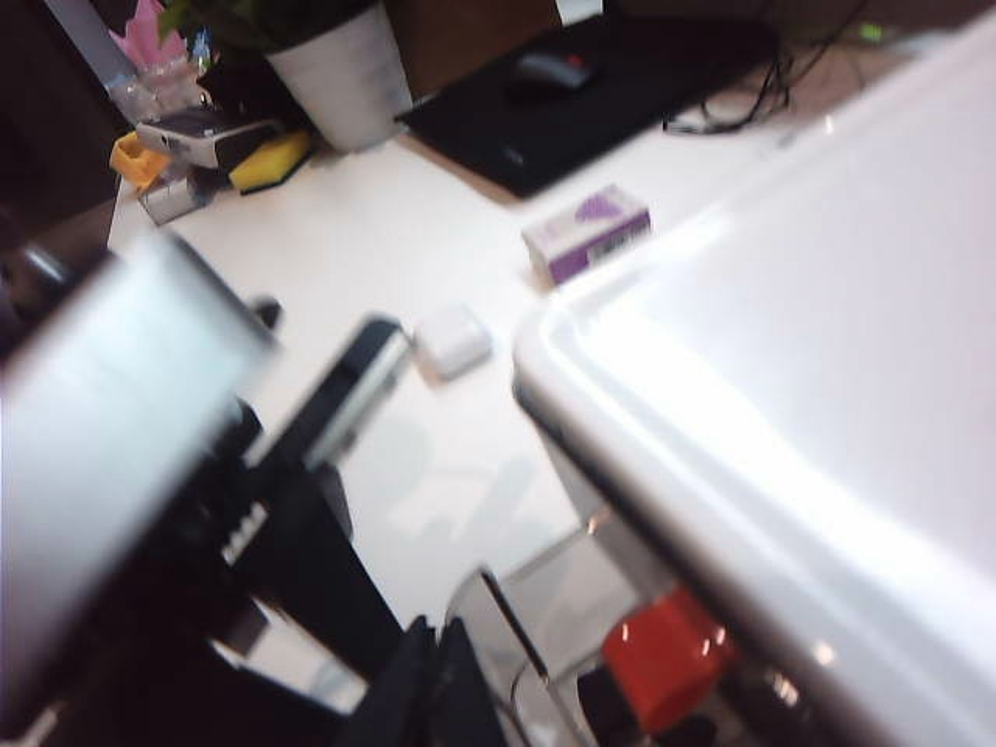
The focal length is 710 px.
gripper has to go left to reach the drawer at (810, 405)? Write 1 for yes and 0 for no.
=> 0
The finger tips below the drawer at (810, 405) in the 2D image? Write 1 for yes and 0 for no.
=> 1
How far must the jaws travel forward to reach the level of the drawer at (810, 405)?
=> 3.0 centimeters
